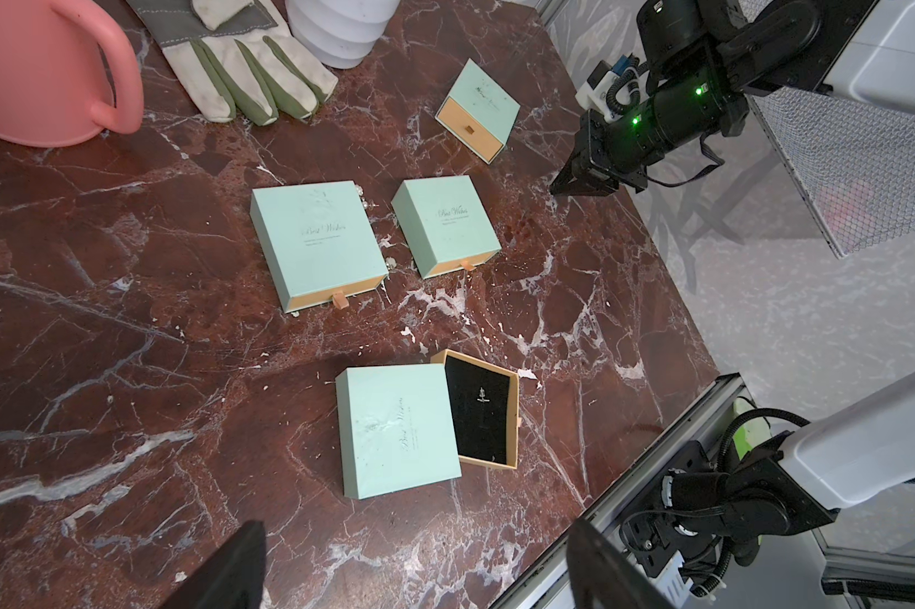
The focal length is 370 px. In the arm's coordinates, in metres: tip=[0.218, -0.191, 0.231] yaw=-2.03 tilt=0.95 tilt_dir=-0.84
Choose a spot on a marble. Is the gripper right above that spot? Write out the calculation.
Marble: pixel (111, 389)
Spot straight below the gripper: (281, 508)
Gap right in the picture ≈ -0.120 m
Gap up in the picture ≈ 0.072 m
Picture right, in the arm's axes = (cos(yaw), sin(yaw)) = (cos(-2.03), sin(-2.03)) = (-0.443, -0.896)
Picture up, in the arm's axes = (-sin(yaw), cos(yaw)) = (0.896, -0.443)
Move = gap right · picture right + gap up · picture up = -0.120 · (-0.443, -0.896) + 0.072 · (0.896, -0.443) = (0.118, 0.076) m
New position = tip + move = (0.218, -0.191) + (0.118, 0.076) = (0.336, -0.115) m
Distance to move = √(0.118² + 0.076²) = 0.140 m
Lined up (within 0.02 m)? 0.140 ≥ 0.02, so no
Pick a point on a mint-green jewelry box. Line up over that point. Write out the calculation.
Mint-green jewelry box: pixel (394, 407)
Spot straight below the gripper: (281, 508)
Gap right in the picture ≈ 0.074 m
Gap up in the picture ≈ 0.070 m
Picture right, in the arm's axes = (cos(yaw), sin(yaw)) = (cos(-2.03), sin(-2.03)) = (-0.443, -0.896)
Picture up, in the arm's axes = (-sin(yaw), cos(yaw)) = (0.896, -0.443)
Move = gap right · picture right + gap up · picture up = 0.074 · (-0.443, -0.896) + 0.070 · (0.896, -0.443) = (0.030, -0.097) m
New position = tip + move = (0.218, -0.191) + (0.030, -0.097) = (0.248, -0.288) m
Distance to move = √(0.030² + (-0.097)²) = 0.102 m
Lined up before moving (within 0.02 m)? 0.102 ≥ 0.02, so no
